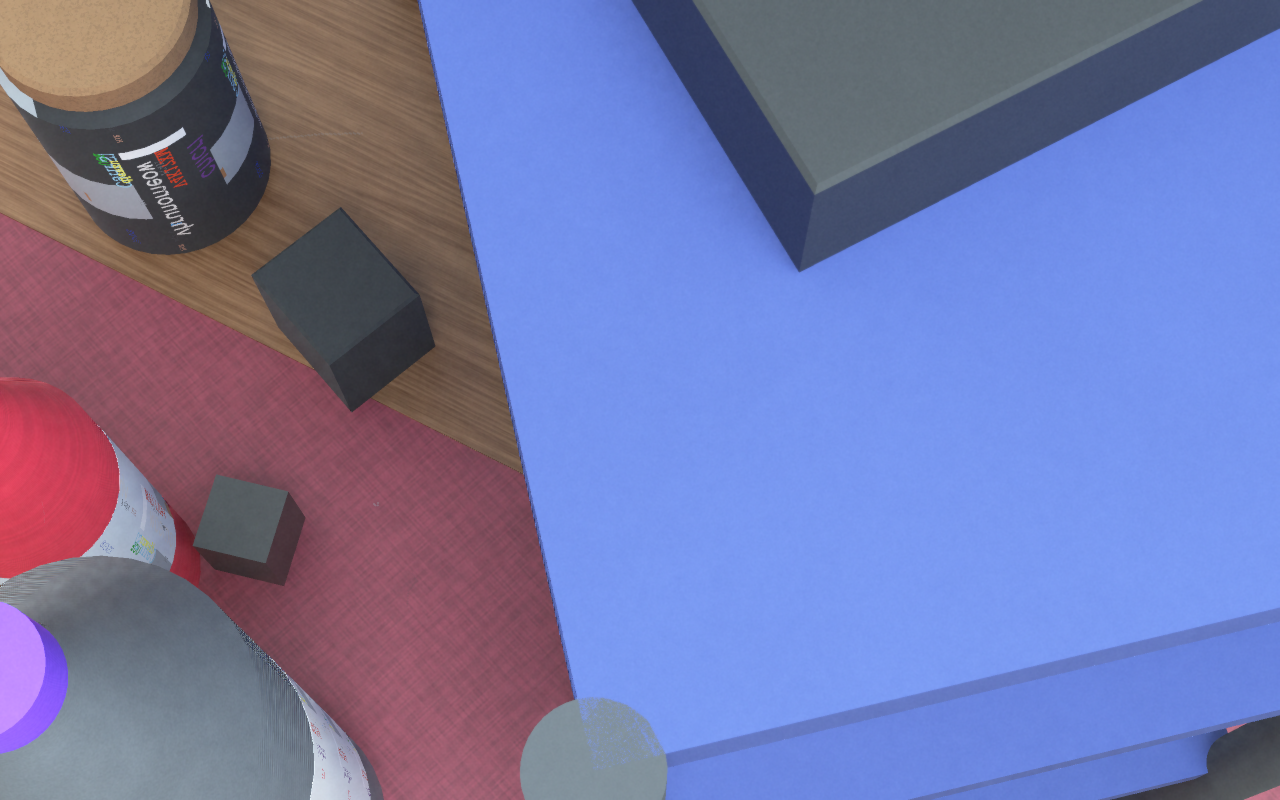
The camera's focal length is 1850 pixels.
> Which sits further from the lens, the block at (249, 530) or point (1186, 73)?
The block at (249, 530).
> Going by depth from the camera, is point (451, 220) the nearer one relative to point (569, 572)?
No.
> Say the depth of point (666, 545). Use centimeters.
24 cm.
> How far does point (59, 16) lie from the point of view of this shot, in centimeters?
63 cm.
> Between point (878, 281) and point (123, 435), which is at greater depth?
Point (123, 435).
